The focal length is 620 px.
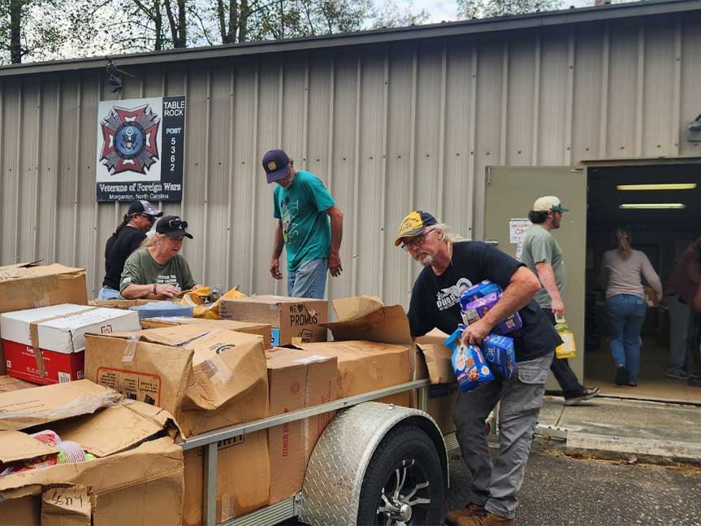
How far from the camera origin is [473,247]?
336 cm

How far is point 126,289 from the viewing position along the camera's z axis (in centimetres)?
439

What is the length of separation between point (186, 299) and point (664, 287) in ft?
44.1

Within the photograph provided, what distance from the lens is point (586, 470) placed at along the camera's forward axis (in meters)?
4.57

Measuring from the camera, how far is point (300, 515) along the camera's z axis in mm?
2552

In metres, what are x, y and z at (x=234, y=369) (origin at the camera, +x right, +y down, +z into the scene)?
(-0.41, 0.38, 2.19)

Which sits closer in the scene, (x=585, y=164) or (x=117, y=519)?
(x=117, y=519)

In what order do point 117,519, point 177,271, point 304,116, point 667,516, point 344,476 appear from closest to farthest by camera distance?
point 117,519 → point 344,476 → point 667,516 → point 177,271 → point 304,116

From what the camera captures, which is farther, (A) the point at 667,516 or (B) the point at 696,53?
(B) the point at 696,53

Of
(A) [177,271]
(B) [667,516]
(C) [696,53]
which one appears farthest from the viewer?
(C) [696,53]

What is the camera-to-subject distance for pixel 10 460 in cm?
154

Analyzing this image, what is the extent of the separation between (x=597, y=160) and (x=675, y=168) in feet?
10.2

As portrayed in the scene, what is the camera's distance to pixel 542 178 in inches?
250

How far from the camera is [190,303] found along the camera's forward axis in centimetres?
392

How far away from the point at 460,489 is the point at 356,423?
1.67 meters

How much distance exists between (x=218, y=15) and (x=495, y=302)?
702 inches

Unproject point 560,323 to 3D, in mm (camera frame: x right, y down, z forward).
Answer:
(1944, 564, 5885)

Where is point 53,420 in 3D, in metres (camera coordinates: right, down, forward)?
(-0.90, 0.48, 1.85)

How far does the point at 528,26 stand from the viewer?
20.6ft

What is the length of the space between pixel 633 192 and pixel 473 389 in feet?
31.1

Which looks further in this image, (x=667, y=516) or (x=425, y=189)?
(x=425, y=189)

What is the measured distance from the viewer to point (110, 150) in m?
7.82

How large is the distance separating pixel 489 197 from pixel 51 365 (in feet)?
16.1
